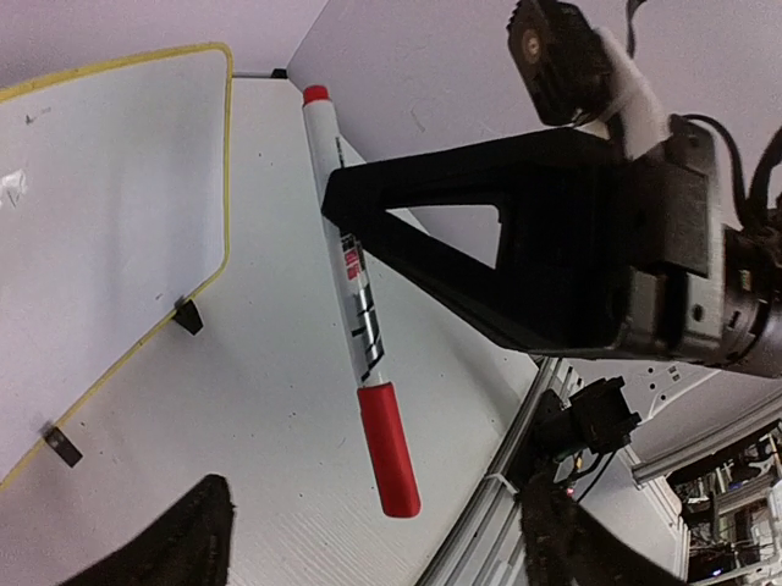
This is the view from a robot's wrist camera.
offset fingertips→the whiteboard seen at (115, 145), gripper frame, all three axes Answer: 0.151 m to the left, then 0.075 m up, then 0.147 m forward
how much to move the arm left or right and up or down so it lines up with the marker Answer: 0.000 m to the left, then 0.006 m up
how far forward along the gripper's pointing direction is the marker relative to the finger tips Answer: 0.022 m
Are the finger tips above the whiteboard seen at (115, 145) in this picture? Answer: no
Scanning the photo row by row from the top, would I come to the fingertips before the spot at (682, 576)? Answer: yes
